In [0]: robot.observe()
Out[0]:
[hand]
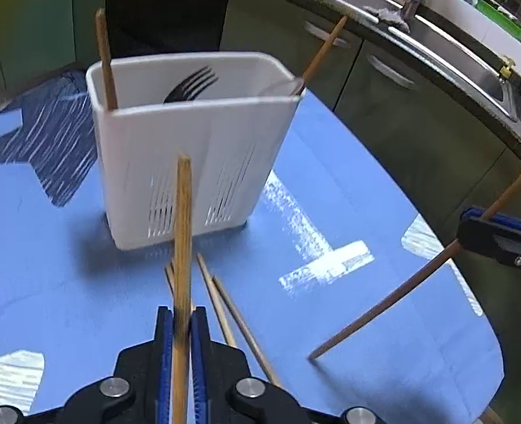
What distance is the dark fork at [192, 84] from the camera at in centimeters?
about 25.0 cm

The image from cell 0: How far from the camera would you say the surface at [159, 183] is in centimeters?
about 24.3 cm

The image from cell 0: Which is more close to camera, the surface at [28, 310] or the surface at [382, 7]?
the surface at [28, 310]

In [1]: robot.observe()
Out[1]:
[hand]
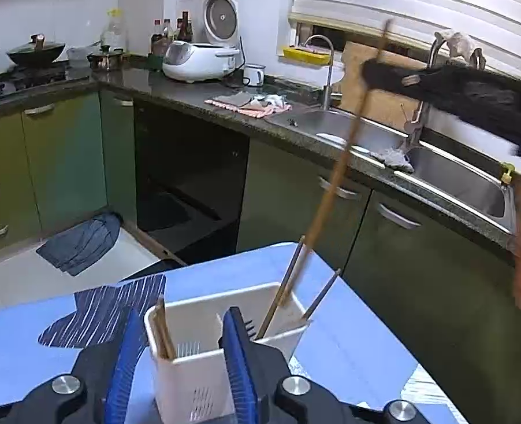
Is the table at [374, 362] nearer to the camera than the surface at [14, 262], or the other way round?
the table at [374, 362]

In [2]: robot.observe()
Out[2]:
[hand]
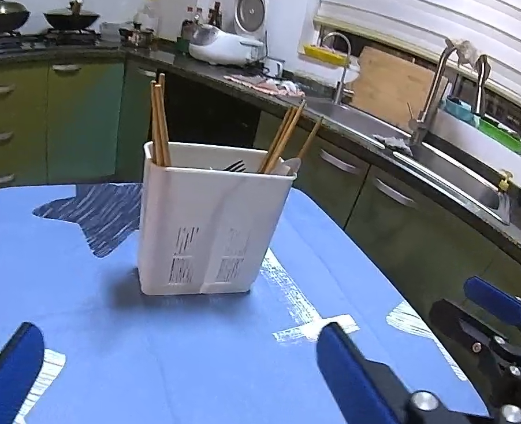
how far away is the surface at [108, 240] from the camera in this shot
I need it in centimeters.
about 42.1 cm

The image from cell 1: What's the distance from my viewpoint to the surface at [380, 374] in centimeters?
about 45.1 cm

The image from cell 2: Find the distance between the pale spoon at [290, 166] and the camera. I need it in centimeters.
about 35.6 cm

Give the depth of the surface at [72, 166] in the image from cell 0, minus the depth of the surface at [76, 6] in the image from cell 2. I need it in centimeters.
-94.6 cm

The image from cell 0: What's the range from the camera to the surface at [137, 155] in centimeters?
about 21.0 cm

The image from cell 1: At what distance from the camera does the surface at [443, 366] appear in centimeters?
about 85.8 cm

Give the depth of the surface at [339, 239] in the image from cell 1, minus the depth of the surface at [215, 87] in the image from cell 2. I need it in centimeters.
-21.0 cm

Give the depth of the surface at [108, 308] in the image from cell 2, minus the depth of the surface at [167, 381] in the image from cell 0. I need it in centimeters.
24.9 cm

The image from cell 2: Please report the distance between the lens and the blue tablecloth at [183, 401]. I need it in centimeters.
about 26.8 cm

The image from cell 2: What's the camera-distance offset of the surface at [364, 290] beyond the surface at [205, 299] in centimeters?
about 10.0 cm

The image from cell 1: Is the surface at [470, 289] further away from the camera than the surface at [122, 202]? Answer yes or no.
no

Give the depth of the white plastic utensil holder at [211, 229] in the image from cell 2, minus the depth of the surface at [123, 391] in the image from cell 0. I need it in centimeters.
26.9 cm

